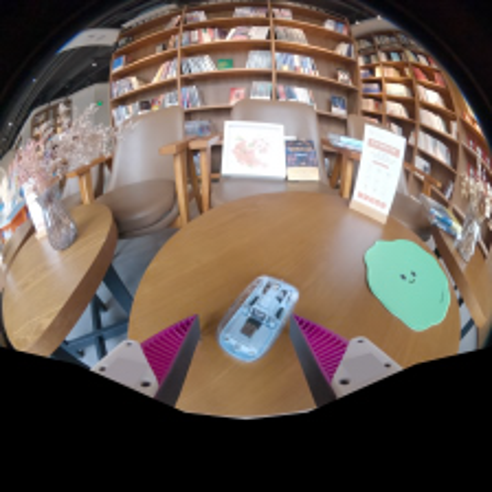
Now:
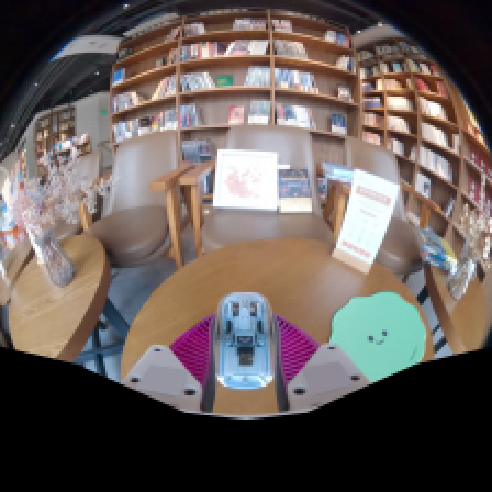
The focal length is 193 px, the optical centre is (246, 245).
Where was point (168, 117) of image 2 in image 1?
[168, 99]
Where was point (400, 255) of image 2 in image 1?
[408, 222]
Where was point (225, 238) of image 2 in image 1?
[236, 200]
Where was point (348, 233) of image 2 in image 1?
[363, 185]
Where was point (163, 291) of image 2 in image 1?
[181, 236]
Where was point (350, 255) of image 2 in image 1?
[366, 207]
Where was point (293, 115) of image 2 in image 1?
[294, 95]
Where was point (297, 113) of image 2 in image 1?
[298, 93]
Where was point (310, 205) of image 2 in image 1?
[317, 174]
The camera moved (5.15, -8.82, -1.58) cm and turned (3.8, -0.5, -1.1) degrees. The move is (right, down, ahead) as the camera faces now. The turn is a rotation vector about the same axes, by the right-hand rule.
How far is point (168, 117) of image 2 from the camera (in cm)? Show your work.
In image 1: (168, 99)
Lens distortion: too large to triangulate
Estimated depth ≈ 146.5 cm
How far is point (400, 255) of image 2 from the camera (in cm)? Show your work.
In image 1: (408, 222)
Lens distortion: too large to triangulate
Estimated depth ≈ 60.0 cm
